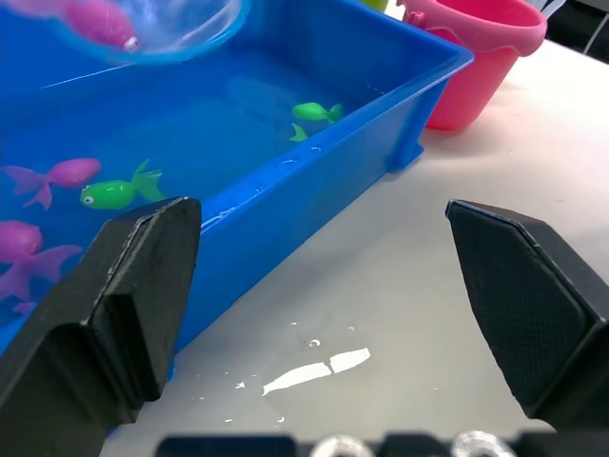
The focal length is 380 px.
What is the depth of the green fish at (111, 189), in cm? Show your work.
Real span ≈ 3.9 cm
Edge pixels: (81, 197), (158, 178)
Apparent span = √((158 − 81)² + (197 − 178)²) = 79 px
Depth = focal length × real span ÷ apparent span = 380 × 3.9 ÷ 79 = 18.8 cm
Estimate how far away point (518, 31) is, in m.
0.255
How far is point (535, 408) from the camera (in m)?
0.067
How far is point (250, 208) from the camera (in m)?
0.133
